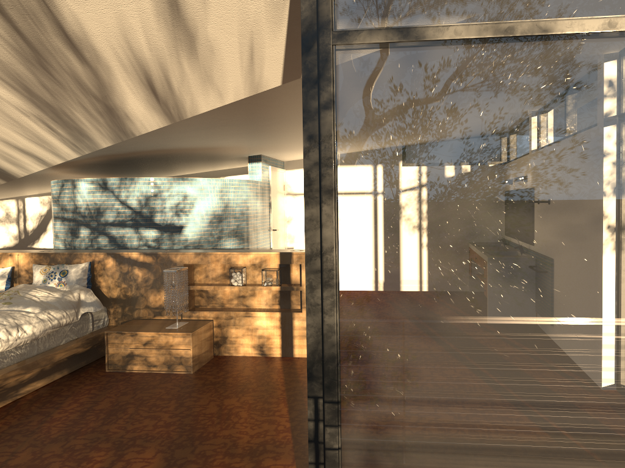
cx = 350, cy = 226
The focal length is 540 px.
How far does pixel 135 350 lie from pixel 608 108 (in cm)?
414

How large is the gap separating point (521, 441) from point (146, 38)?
274 cm

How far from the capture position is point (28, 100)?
4030mm

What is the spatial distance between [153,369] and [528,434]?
11.7ft

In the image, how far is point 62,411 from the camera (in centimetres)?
374

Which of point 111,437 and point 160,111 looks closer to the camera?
point 111,437

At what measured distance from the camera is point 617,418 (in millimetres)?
1868

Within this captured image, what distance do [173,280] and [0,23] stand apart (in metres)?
2.51

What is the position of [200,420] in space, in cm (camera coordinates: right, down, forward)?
(-98, 128, 354)

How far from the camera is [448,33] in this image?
1.87 metres

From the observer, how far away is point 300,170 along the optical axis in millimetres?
8714

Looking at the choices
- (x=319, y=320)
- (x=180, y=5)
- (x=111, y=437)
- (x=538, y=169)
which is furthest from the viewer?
(x=111, y=437)

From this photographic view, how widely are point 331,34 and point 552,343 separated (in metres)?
1.34

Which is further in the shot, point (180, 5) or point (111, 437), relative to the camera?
point (111, 437)

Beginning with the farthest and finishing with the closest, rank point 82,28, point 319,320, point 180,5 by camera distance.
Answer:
point 82,28 > point 180,5 > point 319,320

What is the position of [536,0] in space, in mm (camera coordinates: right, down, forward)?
(635, -770, 1839)

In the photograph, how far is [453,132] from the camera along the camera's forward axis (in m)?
1.89

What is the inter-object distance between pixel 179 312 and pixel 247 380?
92 centimetres

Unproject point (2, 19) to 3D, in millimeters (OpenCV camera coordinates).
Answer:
(-1805, -1073, 2803)

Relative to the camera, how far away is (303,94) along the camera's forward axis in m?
2.00

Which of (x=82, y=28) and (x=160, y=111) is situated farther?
(x=160, y=111)

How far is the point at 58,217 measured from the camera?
6.31 meters

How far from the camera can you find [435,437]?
1.95 metres
